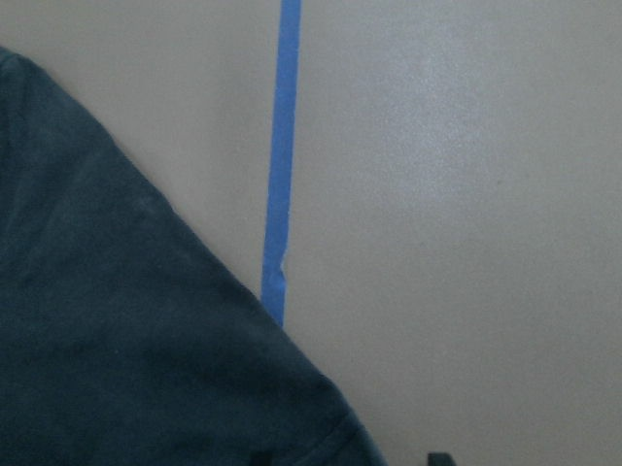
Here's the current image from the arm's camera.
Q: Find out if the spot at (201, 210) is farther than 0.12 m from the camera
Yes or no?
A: Yes.
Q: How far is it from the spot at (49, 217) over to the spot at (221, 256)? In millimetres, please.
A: ~82 mm
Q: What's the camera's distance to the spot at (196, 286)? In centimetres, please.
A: I'd estimate 18 cm.
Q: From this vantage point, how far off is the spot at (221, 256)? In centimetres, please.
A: Roughly 19 cm from the viewpoint.
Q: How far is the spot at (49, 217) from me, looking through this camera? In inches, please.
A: Looks like 8 in.
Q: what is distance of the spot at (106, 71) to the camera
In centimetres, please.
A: About 22 cm from the camera.
